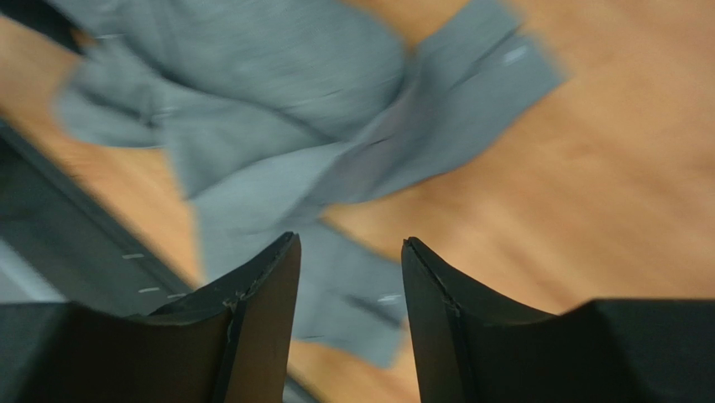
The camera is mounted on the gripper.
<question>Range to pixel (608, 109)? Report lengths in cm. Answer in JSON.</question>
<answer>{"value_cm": 32.5}</answer>
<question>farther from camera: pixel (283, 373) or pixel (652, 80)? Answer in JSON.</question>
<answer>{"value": "pixel (652, 80)"}</answer>
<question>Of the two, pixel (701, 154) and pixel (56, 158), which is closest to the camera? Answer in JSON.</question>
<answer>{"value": "pixel (701, 154)"}</answer>
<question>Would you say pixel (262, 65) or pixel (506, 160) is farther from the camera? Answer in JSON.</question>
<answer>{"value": "pixel (506, 160)"}</answer>
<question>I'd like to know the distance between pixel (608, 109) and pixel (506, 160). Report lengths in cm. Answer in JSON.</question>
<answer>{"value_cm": 9.7}</answer>
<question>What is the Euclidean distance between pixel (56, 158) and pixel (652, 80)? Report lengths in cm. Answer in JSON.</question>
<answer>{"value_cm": 61.9}</answer>
